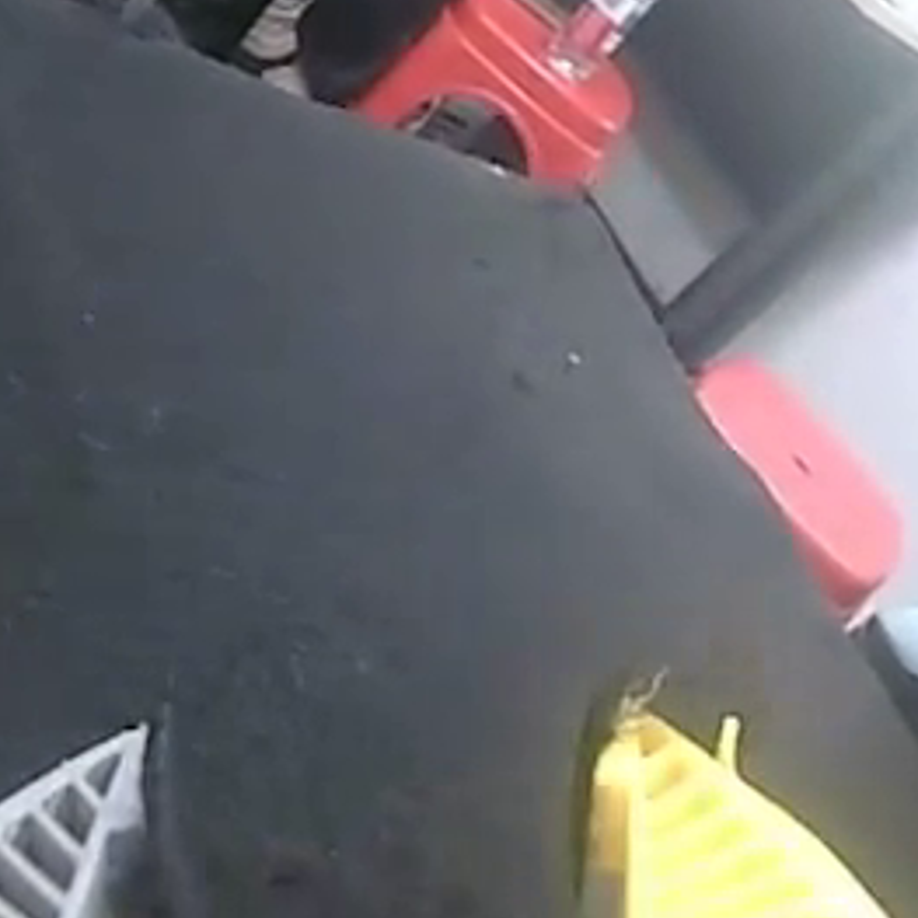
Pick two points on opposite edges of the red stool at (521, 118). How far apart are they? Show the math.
True size ≈ 18.3 cm
Endpoints: (425, 35), (589, 176)
Apparent size = √((589 − 425)² + (176 − 35)²) = 216 px
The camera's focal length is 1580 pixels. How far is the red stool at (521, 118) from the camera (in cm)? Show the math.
Depth = focal length × true size / apparent size = 1580 × 18.3 / 216 = 133.9 cm
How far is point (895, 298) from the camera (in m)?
1.549
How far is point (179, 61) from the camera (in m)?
0.422
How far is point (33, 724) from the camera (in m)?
0.254
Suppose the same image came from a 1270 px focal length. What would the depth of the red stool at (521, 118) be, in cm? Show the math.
Depth = focal length × true size / apparent size = 1270 × 18.3 / 216 = 107.6 cm
